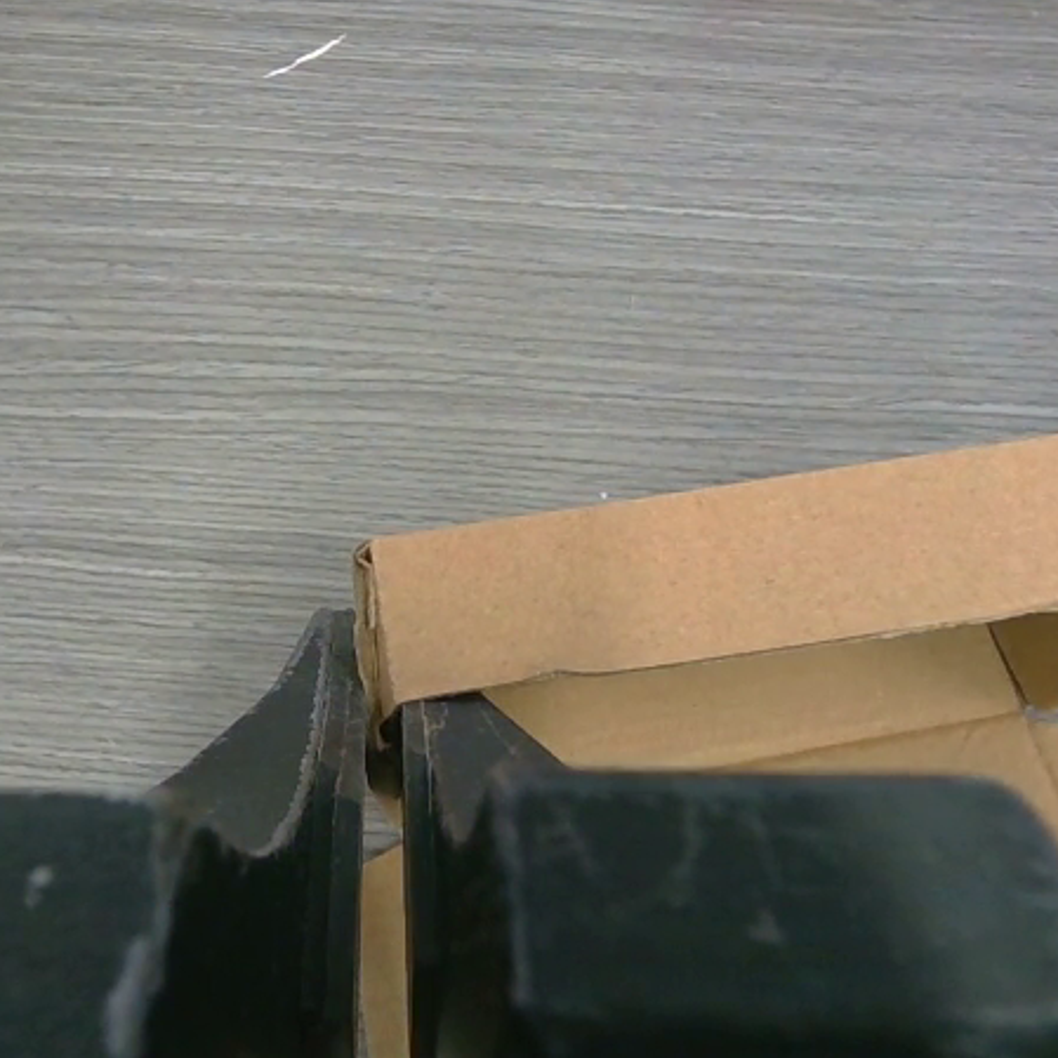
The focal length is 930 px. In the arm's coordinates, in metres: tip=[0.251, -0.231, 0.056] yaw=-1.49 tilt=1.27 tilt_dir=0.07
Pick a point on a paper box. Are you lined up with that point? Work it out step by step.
Paper box: pixel (889, 618)
Going straight down, the gripper lands at: (382, 648)
Offset right in the image: about 0.057 m
Offset up in the image: about -0.009 m (measured in the arm's xy plane; from this camera angle, the point appears above the landing spot)
Image right, in the arm's axes = (cos(yaw), sin(yaw)) = (cos(-1.49), sin(-1.49)) = (0.081, -0.997)
Image up, in the arm's axes = (-sin(yaw), cos(yaw)) = (0.997, 0.081)
Move = offset right * image right + offset up * image up = 0.057 * (0.081, -0.997) + (-0.009) * (0.997, 0.081) = (-0.004, -0.058) m
Target = tip + move = (0.251, -0.231) + (-0.004, -0.058) = (0.247, -0.289) m
Length of the move = sqrt((-0.004)^2 + (-0.058)^2) = 0.058 m
Lined up (within 0.02 m)? 0.058 >= 0.02, so no
